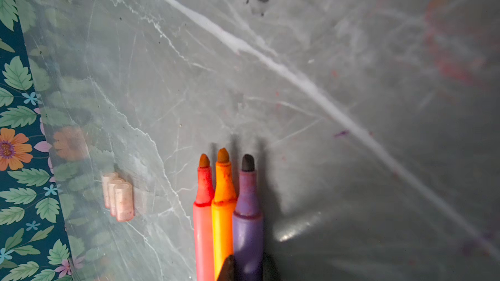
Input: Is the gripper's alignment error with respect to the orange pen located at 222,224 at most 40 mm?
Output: yep
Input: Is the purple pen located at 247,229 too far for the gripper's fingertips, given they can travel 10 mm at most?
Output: yep
